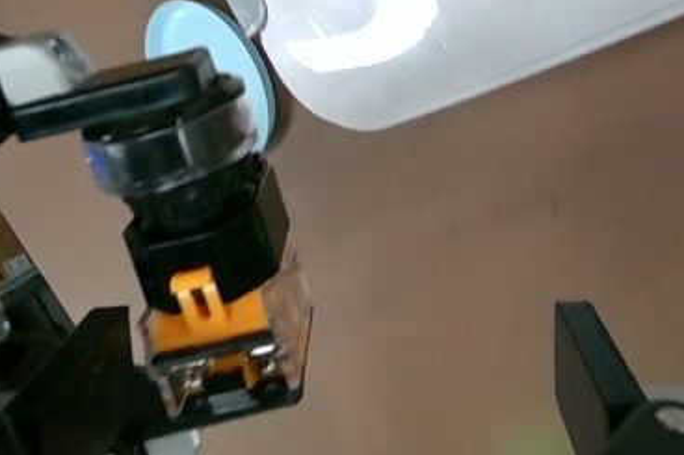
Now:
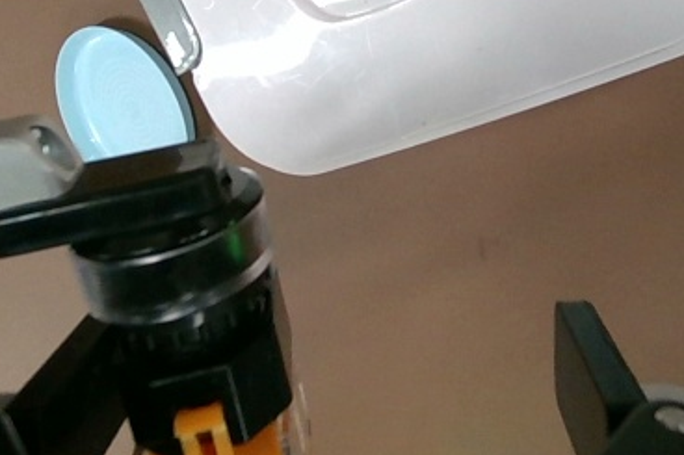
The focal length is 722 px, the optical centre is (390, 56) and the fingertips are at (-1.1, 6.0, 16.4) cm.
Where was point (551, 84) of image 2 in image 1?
[599, 29]
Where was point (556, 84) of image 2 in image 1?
[605, 29]
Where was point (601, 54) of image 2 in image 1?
out of view
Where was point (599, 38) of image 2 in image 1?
out of view
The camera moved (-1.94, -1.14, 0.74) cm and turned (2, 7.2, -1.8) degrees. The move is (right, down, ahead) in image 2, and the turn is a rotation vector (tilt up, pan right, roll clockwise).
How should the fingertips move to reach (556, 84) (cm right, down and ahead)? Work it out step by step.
Same point in image 1: (605, 29)
Lens distortion: small
Without the rotation = (605, 29) rotated by (-2, -7.2, 1.8) degrees = (510, 60)
Shift in x = 510 - 556 = -46 px
Pixels from centre = 510 - 390 = 120 px
Depth = (focal length * move right - pixels from centre * move ahead) / shift = (722 * (-1.94) - 120 * 0.74) / (-46) = (-1400.68 - 88.8) / (-46) = -1489.48 / (-46) = 32.4 cm
Right of the camera = (x - centre x) * depth / focal length = (556 - 390) * 32.4 / 722 = 7.4 cm
Down from the camera = (y - centre y) * depth / focal length = (84 - 56) * 32.4 / 722 = 1.3 cm
From the fingertips = (right, down, depth) - fingertips = (7.4, 1.3, 32.4) - (-1.1, 6.0, 16.4) = (8.5, -4.7, 16.0) cm
Would the fingertips close on that exact spot? no
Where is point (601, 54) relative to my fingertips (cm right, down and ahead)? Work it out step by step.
Same point in image 1: out of view, so can't triangulate
Estimated depth ~ 31.6 cm
Right of the camera = (x - centre x) * depth / focal length = (601 - 390) * 31.6 / 722 = 9.2 cm
Down from the camera = (y - centre y) * depth / focal length = (54 - 56) * 31.6 / 722 = -0.1 cm
From the fingertips = (right, down, depth) - fingertips = (9.2, -0.1, 31.6) - (-1.1, 6.0, 16.4) = (10.3, -6.1, 15.2) cm
Would the fingertips close on that exact spot? no
